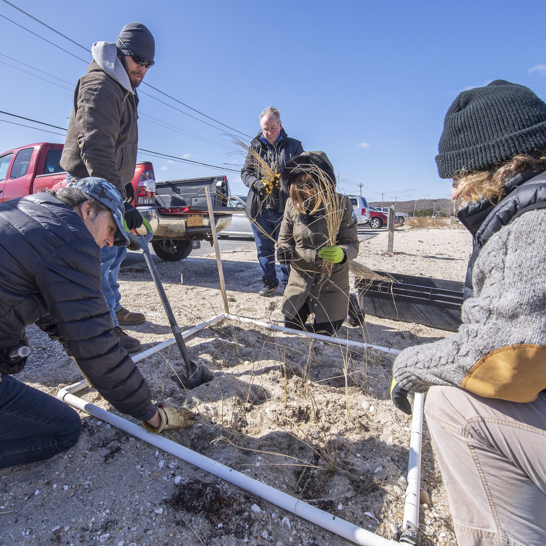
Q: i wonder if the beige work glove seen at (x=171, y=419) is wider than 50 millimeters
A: Yes
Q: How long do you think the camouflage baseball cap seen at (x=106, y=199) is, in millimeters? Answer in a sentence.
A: End to end, the camouflage baseball cap seen at (x=106, y=199) spans about 276 millimeters.
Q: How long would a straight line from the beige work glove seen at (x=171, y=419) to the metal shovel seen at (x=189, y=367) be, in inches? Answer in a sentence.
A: As the crow flies, the beige work glove seen at (x=171, y=419) to the metal shovel seen at (x=189, y=367) is 17 inches.
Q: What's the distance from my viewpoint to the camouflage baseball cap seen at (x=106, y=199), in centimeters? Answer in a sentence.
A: The camouflage baseball cap seen at (x=106, y=199) has a depth from the camera of 162 centimeters.
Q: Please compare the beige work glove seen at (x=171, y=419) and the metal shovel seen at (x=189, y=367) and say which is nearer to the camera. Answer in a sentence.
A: Of the beige work glove seen at (x=171, y=419) and the metal shovel seen at (x=189, y=367), the one in front from the camera's view is the beige work glove.
